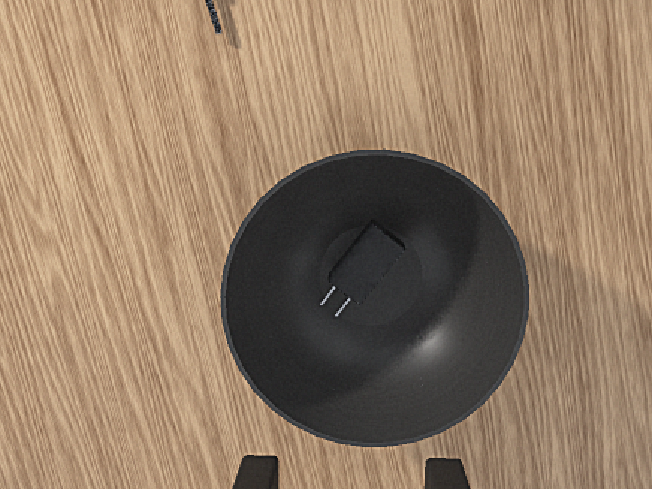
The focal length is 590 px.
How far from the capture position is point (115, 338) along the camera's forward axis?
0.43 metres

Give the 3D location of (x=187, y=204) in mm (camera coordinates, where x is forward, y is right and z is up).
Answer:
(408, -95, 28)

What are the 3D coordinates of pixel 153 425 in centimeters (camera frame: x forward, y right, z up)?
(44.1, -12.8, -13.4)

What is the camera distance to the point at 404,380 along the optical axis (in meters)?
0.39

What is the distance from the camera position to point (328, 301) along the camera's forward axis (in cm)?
41.2

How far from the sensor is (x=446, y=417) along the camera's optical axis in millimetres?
354

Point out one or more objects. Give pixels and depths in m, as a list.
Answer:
- bowl (404, 328): 0.410 m
- charger (365, 263): 0.376 m

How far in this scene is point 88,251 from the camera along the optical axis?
1.372 ft

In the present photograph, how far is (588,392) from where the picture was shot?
420mm

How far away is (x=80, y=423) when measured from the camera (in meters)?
0.44

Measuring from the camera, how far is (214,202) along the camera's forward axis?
16.03 inches
